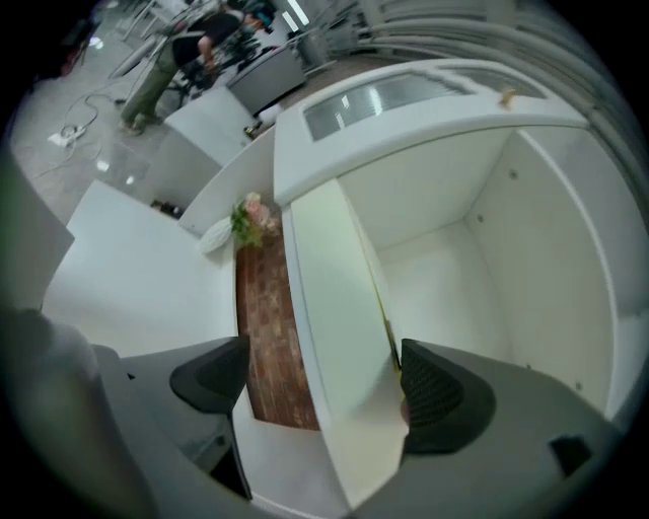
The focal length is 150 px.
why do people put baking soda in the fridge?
it helps soak up bad smells.
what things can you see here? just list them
white cabinet, open door, pink flowers, brick-patterned surface, person, cables, gripper jaws
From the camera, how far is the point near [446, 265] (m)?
In camera coordinates, the point near [446, 265] has a depth of 0.281 m.
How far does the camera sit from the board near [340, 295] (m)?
Looking through the camera, the board near [340, 295] is about 0.113 m away.
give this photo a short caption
gripper by an open white cabinet
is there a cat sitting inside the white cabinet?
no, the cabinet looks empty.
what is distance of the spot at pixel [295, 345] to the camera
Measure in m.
The depth of the spot at pixel [295, 345] is 0.438 m.
